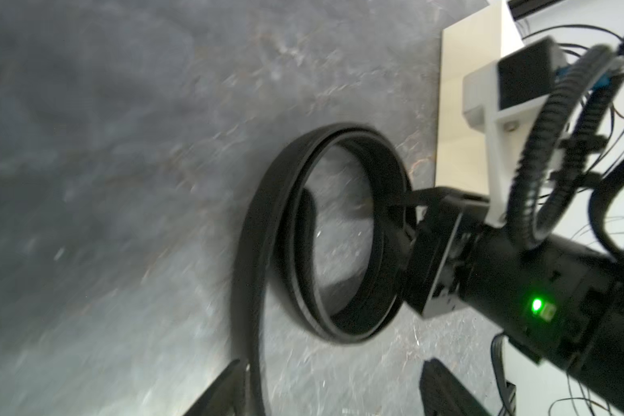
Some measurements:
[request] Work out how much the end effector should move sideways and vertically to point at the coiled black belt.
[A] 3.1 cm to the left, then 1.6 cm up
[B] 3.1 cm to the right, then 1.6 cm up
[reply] A
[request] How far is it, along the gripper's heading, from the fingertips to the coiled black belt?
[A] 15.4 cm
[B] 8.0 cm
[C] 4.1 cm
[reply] B
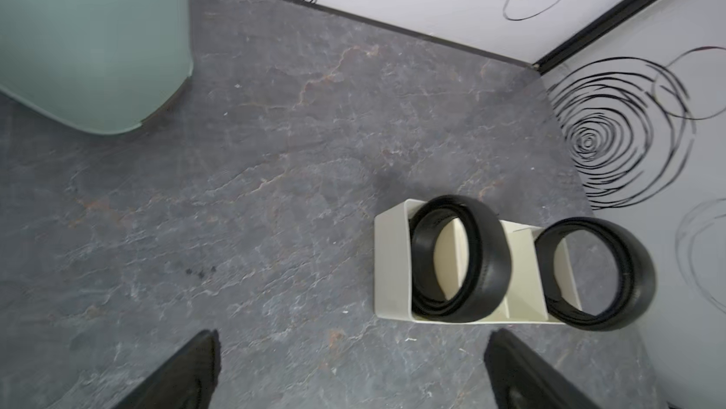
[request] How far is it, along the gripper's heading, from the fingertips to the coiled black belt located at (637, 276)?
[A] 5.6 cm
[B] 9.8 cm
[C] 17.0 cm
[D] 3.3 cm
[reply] C
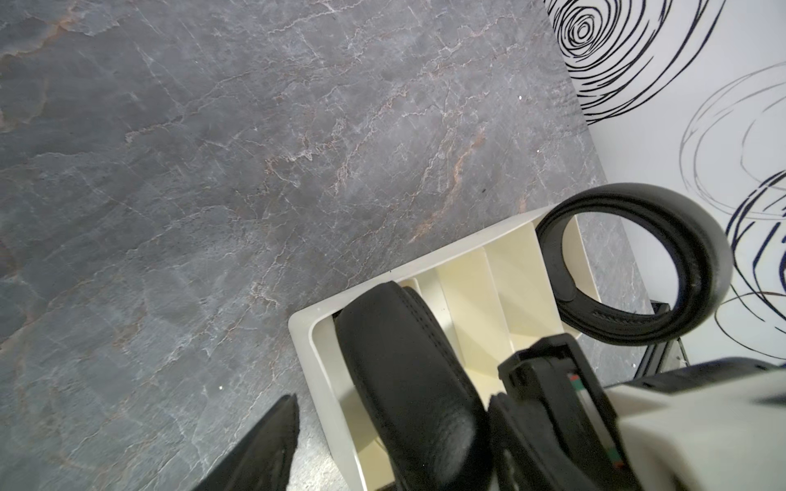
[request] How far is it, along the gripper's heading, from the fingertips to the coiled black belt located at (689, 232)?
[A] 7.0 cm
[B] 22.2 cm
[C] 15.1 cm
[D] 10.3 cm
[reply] D
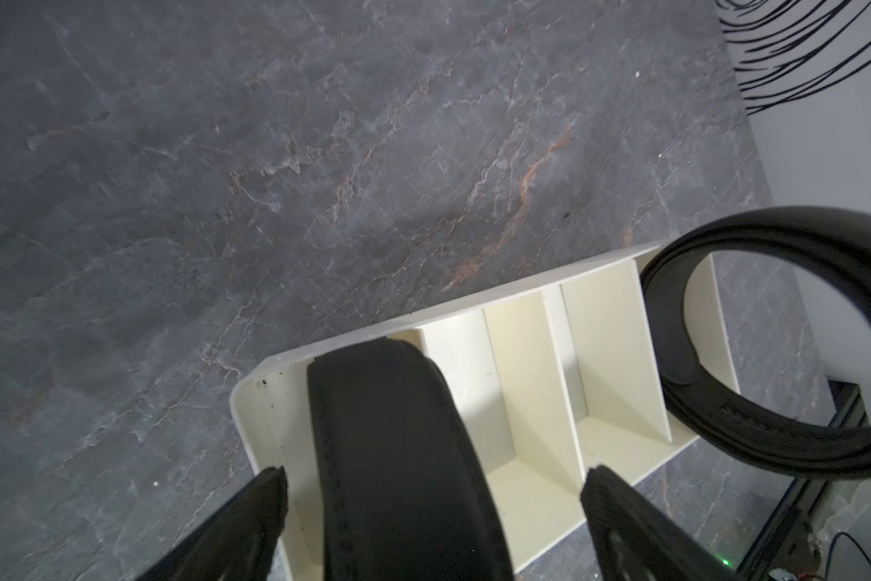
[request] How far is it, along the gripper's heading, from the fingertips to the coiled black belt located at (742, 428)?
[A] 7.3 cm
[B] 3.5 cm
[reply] A
